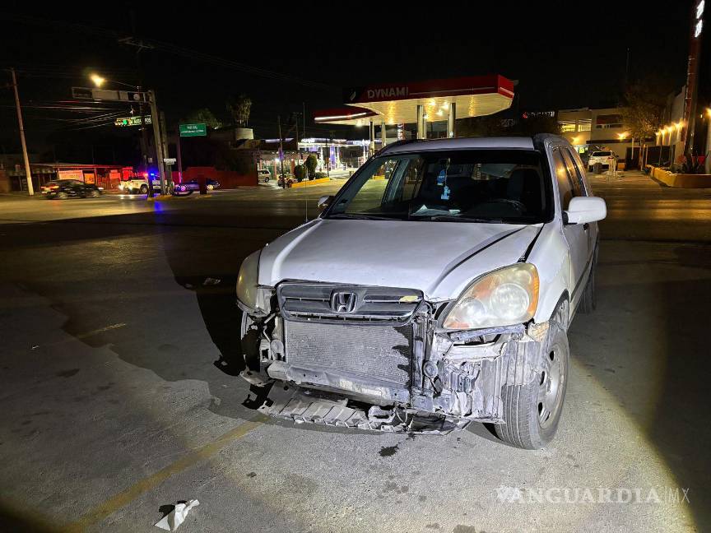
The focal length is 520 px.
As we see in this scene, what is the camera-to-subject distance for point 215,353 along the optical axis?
5234 millimetres

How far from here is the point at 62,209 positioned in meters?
27.0

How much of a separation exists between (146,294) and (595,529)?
22.4 ft

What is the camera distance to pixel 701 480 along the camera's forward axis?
2.95 meters

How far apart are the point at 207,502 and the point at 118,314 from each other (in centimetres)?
451

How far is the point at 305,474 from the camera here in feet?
10.3

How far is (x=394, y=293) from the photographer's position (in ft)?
9.53

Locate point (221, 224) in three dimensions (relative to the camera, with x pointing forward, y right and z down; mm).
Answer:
(16766, -4303, -1337)

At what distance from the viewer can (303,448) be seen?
3426mm

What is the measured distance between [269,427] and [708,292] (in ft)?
20.6

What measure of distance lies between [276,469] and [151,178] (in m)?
37.2

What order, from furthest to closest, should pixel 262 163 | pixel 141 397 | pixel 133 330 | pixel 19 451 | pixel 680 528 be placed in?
pixel 262 163 → pixel 133 330 → pixel 141 397 → pixel 19 451 → pixel 680 528

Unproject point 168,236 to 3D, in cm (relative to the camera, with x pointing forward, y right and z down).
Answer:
(1432, -515, -83)

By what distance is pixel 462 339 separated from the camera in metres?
2.78

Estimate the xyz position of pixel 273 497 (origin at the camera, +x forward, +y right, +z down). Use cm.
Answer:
(292, -46, 130)

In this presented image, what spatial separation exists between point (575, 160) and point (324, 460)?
399 centimetres

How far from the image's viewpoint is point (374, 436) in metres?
3.58

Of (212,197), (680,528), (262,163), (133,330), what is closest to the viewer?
(680,528)

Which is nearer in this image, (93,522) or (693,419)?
(93,522)

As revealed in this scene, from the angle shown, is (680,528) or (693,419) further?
(693,419)

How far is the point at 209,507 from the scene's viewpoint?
112 inches

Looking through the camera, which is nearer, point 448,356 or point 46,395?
point 448,356

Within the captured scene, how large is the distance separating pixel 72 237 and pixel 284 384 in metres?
14.0
